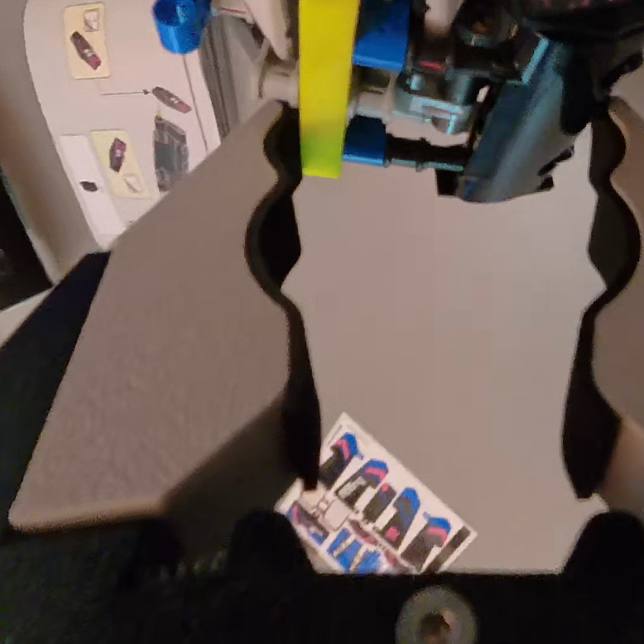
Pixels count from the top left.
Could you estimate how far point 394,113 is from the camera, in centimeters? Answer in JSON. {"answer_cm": 11.5}
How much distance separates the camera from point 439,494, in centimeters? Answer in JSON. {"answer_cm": 31.5}
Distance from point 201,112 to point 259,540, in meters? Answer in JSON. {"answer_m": 0.248}
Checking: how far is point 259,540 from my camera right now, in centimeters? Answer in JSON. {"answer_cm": 6.6}
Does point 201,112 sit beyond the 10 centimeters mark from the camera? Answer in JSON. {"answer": true}
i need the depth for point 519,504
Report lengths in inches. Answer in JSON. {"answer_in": 11.5}
